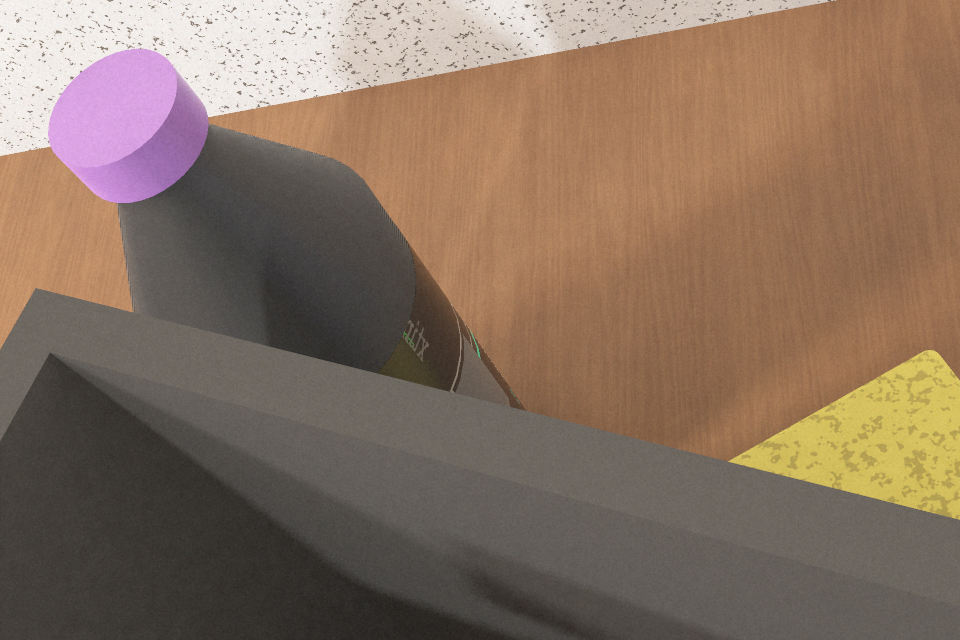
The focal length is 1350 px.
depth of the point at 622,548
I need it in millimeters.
~200mm

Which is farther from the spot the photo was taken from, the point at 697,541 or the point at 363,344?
the point at 363,344

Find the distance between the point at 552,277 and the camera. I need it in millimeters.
~476mm

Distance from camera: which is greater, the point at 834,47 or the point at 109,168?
the point at 834,47

